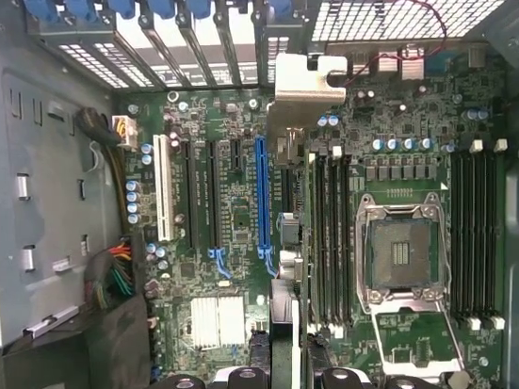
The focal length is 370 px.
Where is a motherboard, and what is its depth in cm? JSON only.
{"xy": [390, 207], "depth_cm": 31.3}
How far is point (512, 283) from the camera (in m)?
0.311
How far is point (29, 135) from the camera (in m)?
0.201
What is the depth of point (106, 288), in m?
0.259
